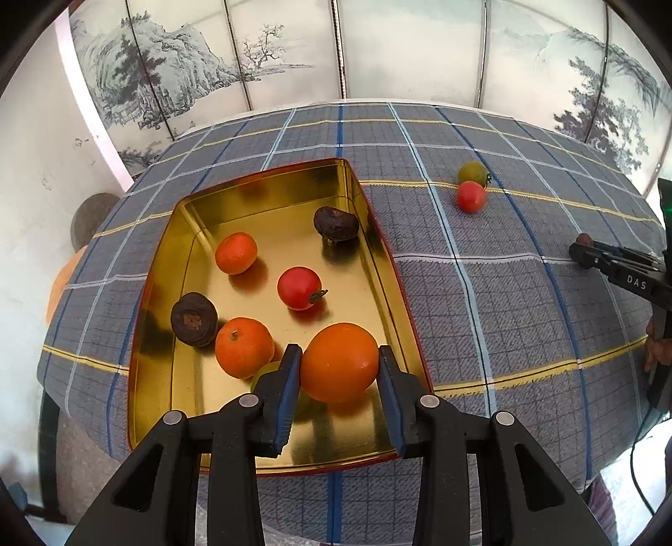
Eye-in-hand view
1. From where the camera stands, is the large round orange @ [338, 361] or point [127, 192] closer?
The large round orange @ [338, 361], by the look of it.
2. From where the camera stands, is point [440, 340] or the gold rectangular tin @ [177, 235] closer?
Point [440, 340], by the look of it.
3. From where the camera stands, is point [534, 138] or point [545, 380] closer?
Point [545, 380], by the look of it.
